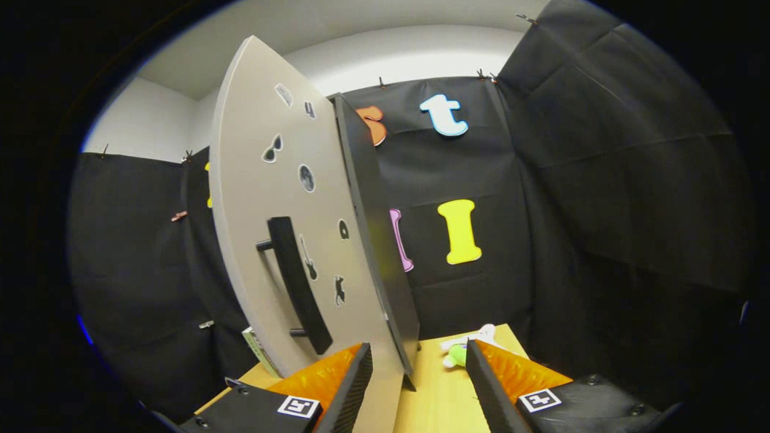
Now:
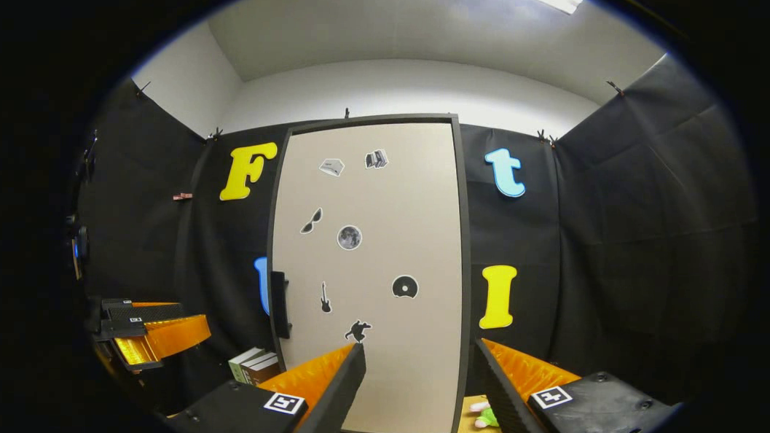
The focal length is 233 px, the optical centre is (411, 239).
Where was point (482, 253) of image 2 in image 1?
[433, 193]
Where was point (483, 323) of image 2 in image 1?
[450, 259]
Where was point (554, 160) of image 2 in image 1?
[498, 93]
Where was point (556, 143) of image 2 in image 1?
[497, 78]
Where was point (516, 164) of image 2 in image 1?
[455, 105]
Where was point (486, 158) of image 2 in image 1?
[422, 107]
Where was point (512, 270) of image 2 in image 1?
[469, 203]
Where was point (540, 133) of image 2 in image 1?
[479, 73]
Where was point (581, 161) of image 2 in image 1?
[520, 90]
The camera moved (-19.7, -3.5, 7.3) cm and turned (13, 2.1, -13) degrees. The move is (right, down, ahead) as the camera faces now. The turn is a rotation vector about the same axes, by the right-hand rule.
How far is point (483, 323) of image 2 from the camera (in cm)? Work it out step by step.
Same point in image 1: (450, 259)
Lens distortion: too large to triangulate
Depth: about 84.9 cm
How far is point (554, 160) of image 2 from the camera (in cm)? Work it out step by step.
Same point in image 1: (498, 93)
Lens distortion: too large to triangulate
Depth: about 99.4 cm
